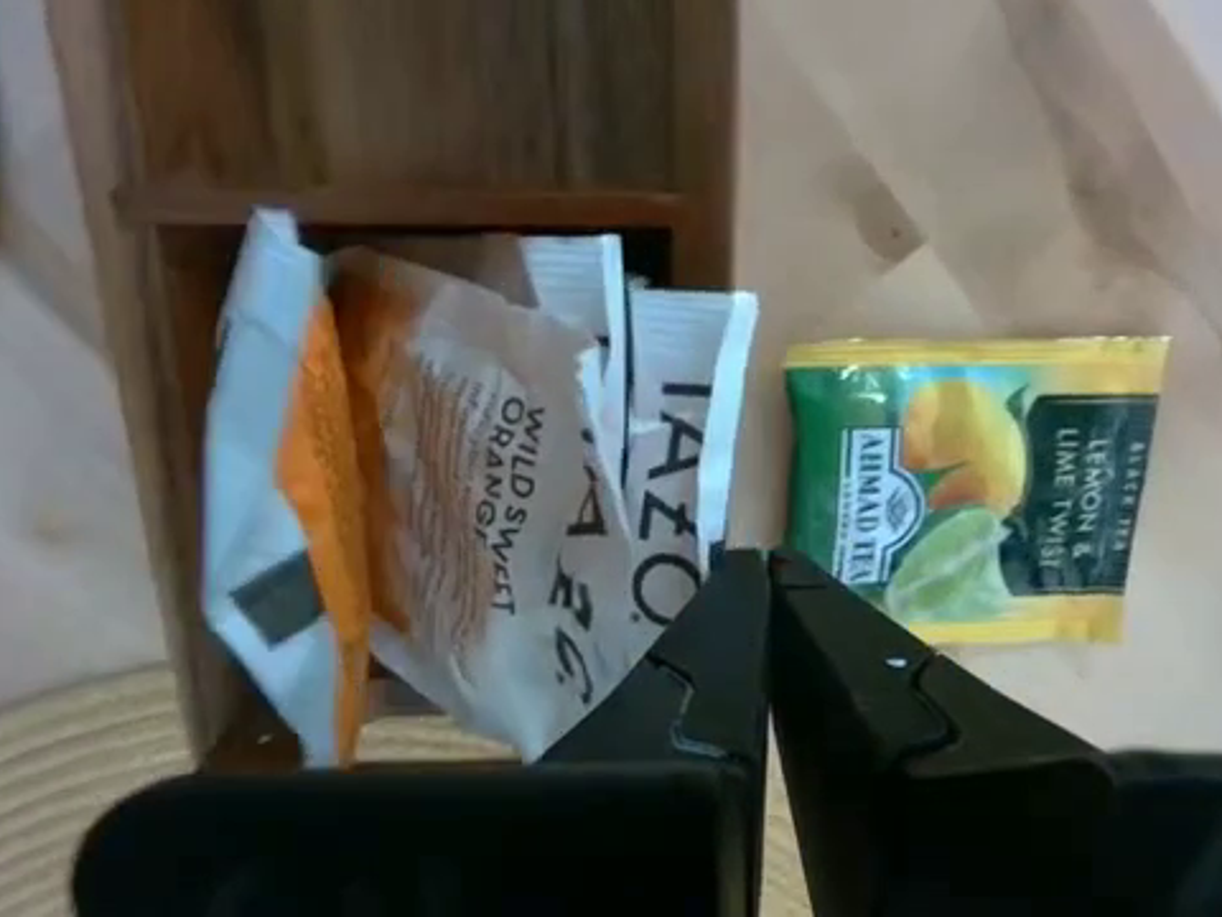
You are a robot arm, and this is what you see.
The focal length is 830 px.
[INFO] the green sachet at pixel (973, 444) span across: 74 mm
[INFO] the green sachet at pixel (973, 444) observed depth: 163 mm
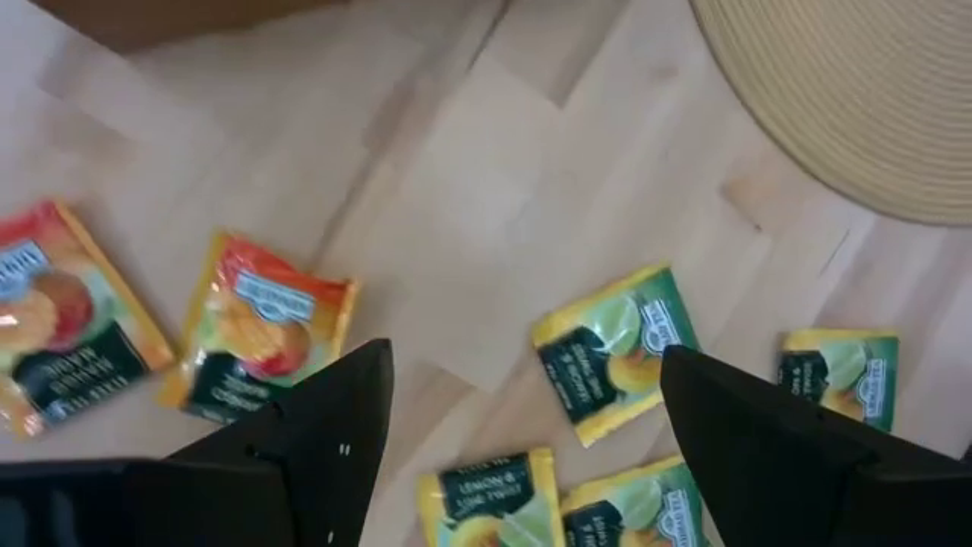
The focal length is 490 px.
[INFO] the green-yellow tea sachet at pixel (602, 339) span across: 73 mm
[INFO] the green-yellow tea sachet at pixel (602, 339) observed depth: 235 mm
